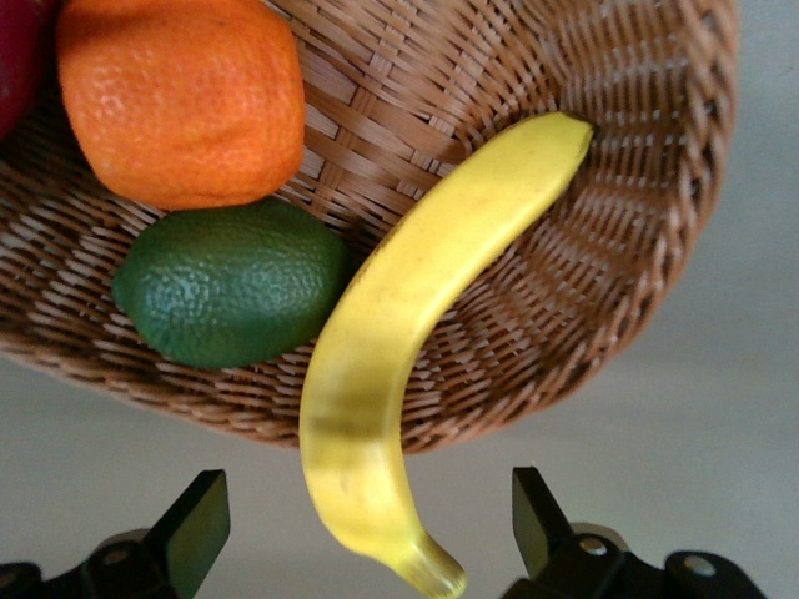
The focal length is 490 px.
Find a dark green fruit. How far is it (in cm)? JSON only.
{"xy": [231, 281], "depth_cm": 16.7}
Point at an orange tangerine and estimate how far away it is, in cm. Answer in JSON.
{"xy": [181, 94], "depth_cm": 12.8}
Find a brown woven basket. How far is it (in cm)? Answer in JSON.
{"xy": [624, 187], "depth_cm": 17.5}
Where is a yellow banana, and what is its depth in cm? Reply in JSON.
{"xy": [400, 325], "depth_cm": 17.0}
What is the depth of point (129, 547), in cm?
10.7
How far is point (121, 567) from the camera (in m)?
0.099
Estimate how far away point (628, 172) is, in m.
0.173
